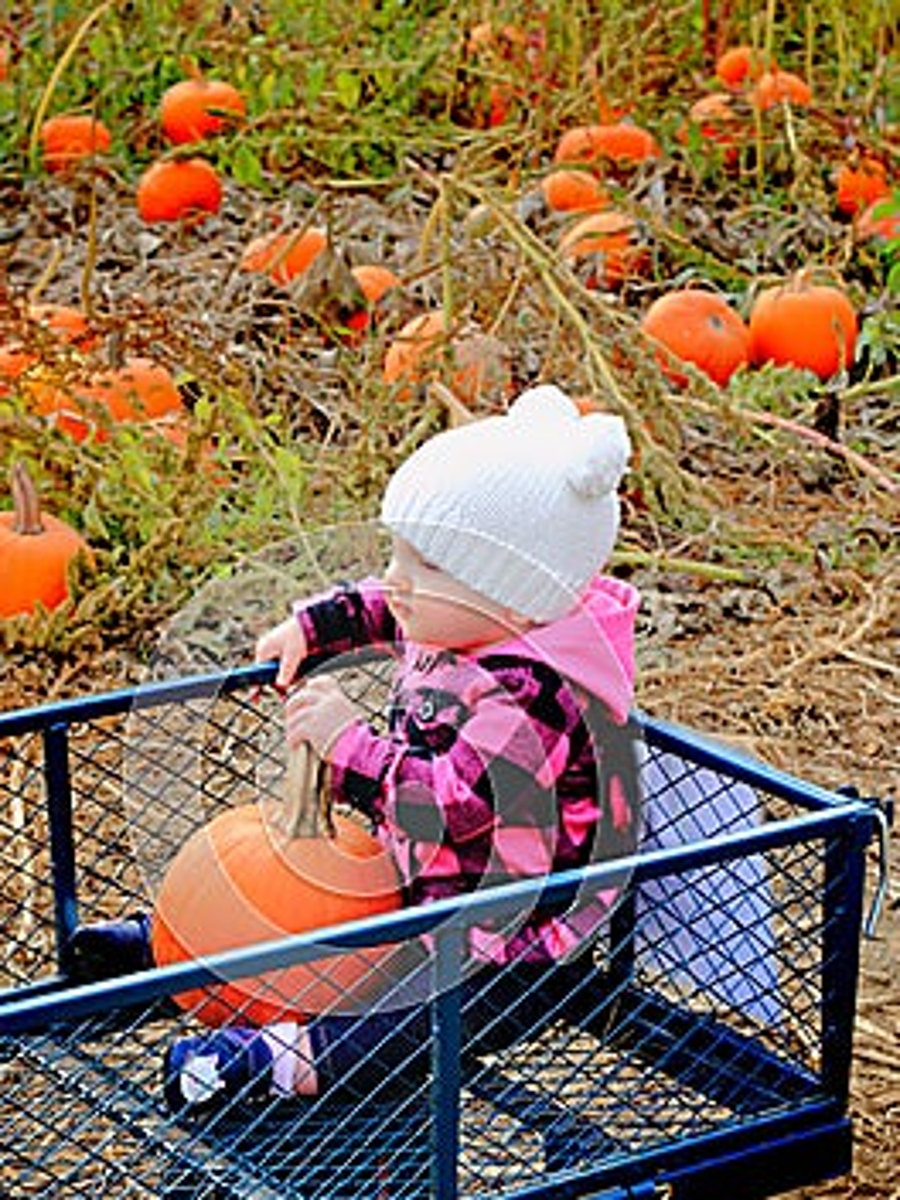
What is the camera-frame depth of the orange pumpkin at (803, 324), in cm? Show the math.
Opposite edges: (748, 328), (859, 328)
True size across the view: about 24.3 cm
Size in pixels = 859 - 748 = 111 px
Focal length: about 2670 px
Distance = focal length * true size / size in pixels = 2670 * 24.3 / 111 = 584.5 cm
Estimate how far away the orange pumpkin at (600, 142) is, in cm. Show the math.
Opposite edges: (559, 140), (657, 148)
True size across the view: about 25.3 cm
Size in pixels = sqrt((657 - 559)^2 + (148 - 140)^2) = 98 px
Distance = focal length * true size / size in pixels = 2670 * 25.3 / 98 = 689.3 cm
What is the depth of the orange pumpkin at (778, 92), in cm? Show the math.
Opposite edges: (753, 90), (811, 91)
True size across the view: about 14.8 cm
Size in pixels = sqrt((811 - 753)^2 + (91 - 90)^2) = 58 px
Distance = focal length * true size / size in pixels = 2670 * 14.8 / 58 = 681.3 cm
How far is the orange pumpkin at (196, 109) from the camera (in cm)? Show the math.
Opposite edges: (158, 111), (245, 111)
True size across the view: about 23.2 cm
Size in pixels = 245 - 158 = 87 px
Distance = focal length * true size / size in pixels = 2670 * 23.2 / 87 = 712.0 cm
